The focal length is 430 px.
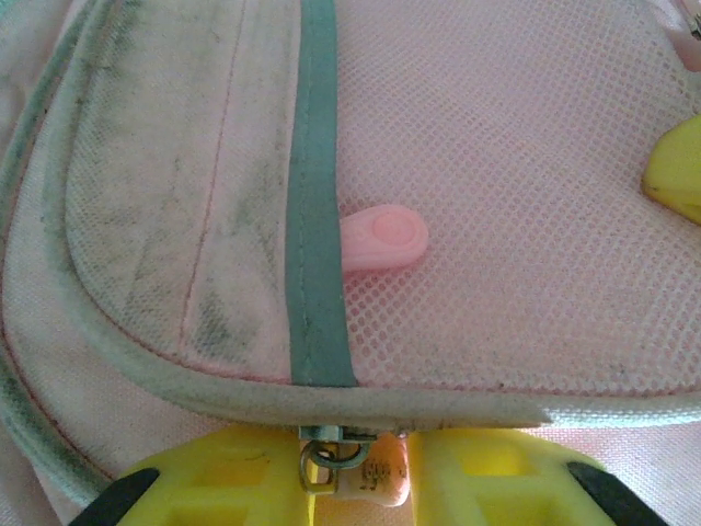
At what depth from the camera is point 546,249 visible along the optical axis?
0.273 feet

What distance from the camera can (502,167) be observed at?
0.089 m

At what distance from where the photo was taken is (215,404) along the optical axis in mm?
68

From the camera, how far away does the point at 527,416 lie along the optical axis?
68mm

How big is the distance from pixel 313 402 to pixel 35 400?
7.1cm

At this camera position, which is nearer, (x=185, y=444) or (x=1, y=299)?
(x=185, y=444)

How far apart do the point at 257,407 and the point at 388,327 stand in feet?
0.084

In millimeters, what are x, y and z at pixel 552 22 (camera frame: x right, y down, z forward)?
(51, -62, 108)

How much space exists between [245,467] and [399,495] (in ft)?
0.106

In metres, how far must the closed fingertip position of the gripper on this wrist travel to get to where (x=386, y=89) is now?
0.075

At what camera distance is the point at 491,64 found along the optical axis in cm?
10.3

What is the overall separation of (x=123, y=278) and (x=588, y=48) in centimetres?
11.9

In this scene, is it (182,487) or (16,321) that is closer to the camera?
(182,487)

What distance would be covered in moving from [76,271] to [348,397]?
5.7 centimetres

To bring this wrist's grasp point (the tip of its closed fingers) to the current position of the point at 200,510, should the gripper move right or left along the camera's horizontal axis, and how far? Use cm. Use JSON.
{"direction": "left", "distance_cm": 2.3}

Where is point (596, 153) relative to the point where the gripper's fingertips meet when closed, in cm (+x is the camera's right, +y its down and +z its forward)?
(5.2, -5.9, 0.1)

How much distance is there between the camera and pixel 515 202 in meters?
0.087

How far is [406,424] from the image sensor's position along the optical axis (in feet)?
0.223

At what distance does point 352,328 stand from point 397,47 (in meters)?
0.071

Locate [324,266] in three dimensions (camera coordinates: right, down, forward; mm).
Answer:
(-5, 1, 78)

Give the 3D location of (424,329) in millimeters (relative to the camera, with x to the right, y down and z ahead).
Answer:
(12, 12, 76)

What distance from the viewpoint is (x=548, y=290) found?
0.262 ft

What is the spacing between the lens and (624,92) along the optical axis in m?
0.100
